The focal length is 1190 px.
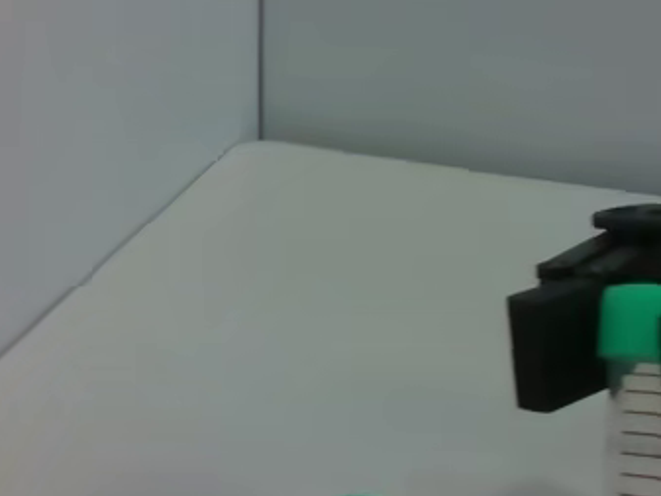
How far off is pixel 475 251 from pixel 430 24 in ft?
0.554

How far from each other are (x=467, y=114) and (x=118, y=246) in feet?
0.850

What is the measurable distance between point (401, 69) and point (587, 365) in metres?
0.585

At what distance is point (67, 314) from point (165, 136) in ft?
0.466

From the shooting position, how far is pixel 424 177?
77.5 centimetres

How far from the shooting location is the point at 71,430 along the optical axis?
1.648ft

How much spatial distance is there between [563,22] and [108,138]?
0.299m

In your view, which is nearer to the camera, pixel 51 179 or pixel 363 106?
pixel 51 179

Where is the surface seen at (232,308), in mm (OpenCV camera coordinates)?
(-50, 31, 605)

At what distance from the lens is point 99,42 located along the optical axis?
1.926 ft

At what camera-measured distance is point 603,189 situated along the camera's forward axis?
0.776m

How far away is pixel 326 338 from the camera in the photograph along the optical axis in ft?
1.915

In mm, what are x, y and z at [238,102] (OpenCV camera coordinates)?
(-61, -96, 788)

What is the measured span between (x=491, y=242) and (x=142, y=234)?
0.657 feet

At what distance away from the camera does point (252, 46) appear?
0.791 m

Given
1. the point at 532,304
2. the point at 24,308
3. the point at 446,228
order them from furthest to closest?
1. the point at 446,228
2. the point at 24,308
3. the point at 532,304

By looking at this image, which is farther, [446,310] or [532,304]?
[446,310]

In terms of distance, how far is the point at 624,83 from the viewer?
74.9cm

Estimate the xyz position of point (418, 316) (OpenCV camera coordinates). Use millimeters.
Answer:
(45, 35, 607)

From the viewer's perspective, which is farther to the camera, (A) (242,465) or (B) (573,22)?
(B) (573,22)

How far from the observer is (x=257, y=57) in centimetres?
80.4

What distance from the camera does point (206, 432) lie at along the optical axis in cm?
50.7

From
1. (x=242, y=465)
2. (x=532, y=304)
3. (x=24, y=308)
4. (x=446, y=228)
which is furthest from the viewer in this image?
(x=446, y=228)
